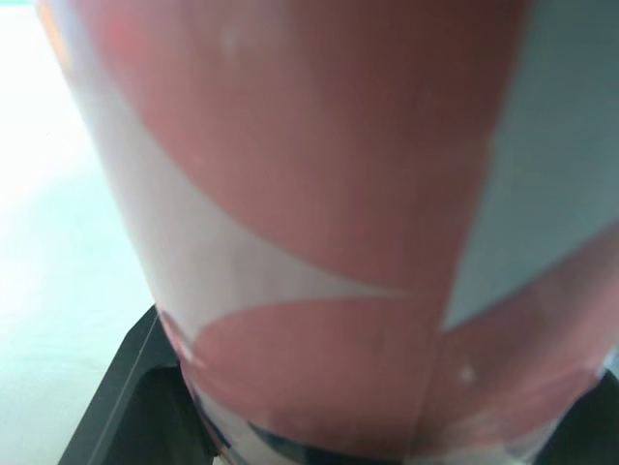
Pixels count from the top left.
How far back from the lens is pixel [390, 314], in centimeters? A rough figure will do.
6 centimeters
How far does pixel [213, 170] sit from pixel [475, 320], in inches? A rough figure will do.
2 inches
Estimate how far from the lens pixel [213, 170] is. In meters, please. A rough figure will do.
0.06 meters
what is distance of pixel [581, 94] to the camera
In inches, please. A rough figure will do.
2 inches
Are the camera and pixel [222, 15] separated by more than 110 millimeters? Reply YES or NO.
NO
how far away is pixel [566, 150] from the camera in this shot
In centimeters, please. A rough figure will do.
6 centimeters
